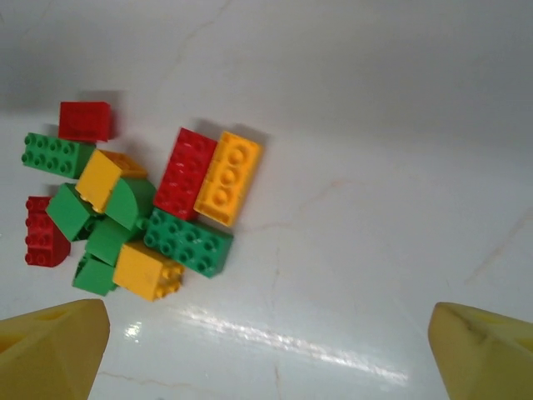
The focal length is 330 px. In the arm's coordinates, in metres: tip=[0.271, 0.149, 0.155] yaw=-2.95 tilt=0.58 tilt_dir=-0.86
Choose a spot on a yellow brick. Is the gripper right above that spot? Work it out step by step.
Yellow brick: pixel (106, 167)
Where the gripper would land: (331, 253)
Gap right in the picture ~ -0.168 m
Gap up in the picture ~ 0.063 m
Picture right, in the arm's axes = (cos(yaw), sin(yaw)) = (cos(-2.95), sin(-2.95)) = (-0.982, -0.190)
Picture up, in the arm's axes = (-sin(yaw), cos(yaw)) = (0.190, -0.982)
Move = gap right * picture right + gap up * picture up = -0.168 * (-0.982, -0.190) + 0.063 * (0.190, -0.982) = (0.177, -0.030) m
Goal = tip + move = (0.271, 0.149) + (0.177, -0.030) = (0.448, 0.119) m
Length of the move = sqrt(0.177**2 + (-0.030)**2) = 0.180 m
Lined up (within 0.02 m)? 0.180 >= 0.02, so no
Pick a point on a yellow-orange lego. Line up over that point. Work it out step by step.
Yellow-orange lego: pixel (236, 157)
Where the gripper would land: (331, 253)
Gap right in the picture ~ -0.066 m
Gap up in the picture ~ 0.068 m
Picture right, in the arm's axes = (cos(yaw), sin(yaw)) = (cos(-2.95), sin(-2.95)) = (-0.982, -0.190)
Picture up, in the arm's axes = (-sin(yaw), cos(yaw)) = (0.190, -0.982)
Move = gap right * picture right + gap up * picture up = -0.066 * (-0.982, -0.190) + 0.068 * (0.190, -0.982) = (0.078, -0.054) m
Goal = tip + move = (0.271, 0.149) + (0.078, -0.054) = (0.349, 0.095) m
Length of the move = sqrt(0.078**2 + (-0.054)**2) = 0.095 m
Lined up before moving (within 0.02 m)? 0.095 >= 0.02, so no
